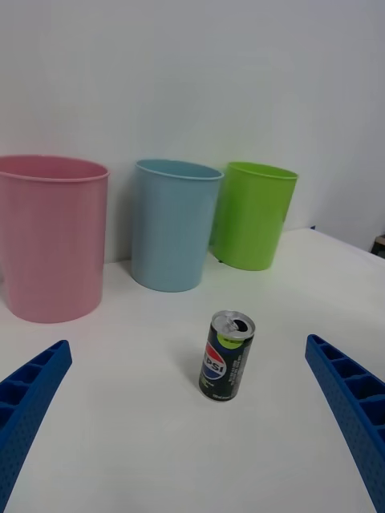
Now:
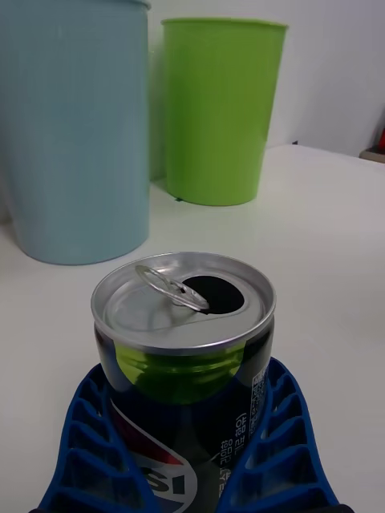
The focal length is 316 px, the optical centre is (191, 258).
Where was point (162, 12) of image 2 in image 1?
[228, 155]
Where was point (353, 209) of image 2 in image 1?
[333, 285]
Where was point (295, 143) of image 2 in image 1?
[313, 227]
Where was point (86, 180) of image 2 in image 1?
[179, 250]
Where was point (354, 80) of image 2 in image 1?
[368, 185]
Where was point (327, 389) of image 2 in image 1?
[278, 364]
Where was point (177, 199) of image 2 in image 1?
[219, 261]
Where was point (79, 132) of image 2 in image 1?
[182, 230]
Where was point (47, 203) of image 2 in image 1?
[158, 258]
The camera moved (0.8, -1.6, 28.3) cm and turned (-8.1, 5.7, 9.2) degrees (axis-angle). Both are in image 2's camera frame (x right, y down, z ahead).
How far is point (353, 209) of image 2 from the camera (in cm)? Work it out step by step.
Match in image 1: (333, 285)
Lens distortion: small
Without the rotation = (333, 285) rotated by (8.1, -5.7, -9.2) degrees = (296, 220)
Parallax in x = 296 - 353 = -57 px
Pixels from centre = 296 - 191 = 105 px
Depth = (focal length · move right - pixels from centre · move ahead) / parallax = (316 · 0.8 - 105 · 28.3) / (-57) = (252.8 - 2971.5) / (-57) = -2718.7 / (-57) = 47.7 cm
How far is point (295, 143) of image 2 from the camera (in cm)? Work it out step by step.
Match in image 1: (313, 227)
Lens distortion: small
Without the rotation = (313, 227) rotated by (8.1, -5.7, -9.2) degrees = (271, 166)
Parallax in x = 271 - 295 = -24 px
Pixels from centre = 271 - 191 = 80 px
Depth = (focal length · move right - pixels from centre · move ahead) / parallax = (316 · 0.8 - 80 · 28.3) / (-24) = (252.8 - 2264) / (-24) = -2011.2 / (-24) = 83.8 cm
